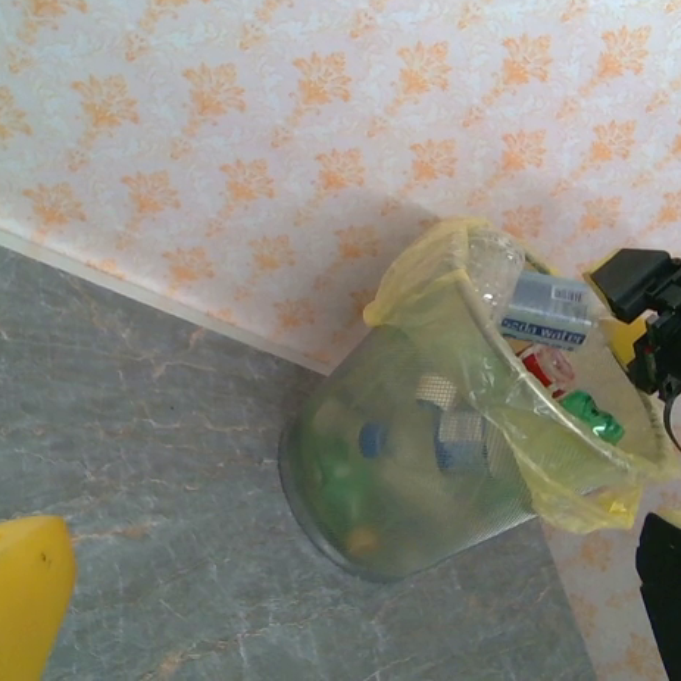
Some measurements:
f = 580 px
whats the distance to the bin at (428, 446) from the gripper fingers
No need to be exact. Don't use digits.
thirty-seven centimetres
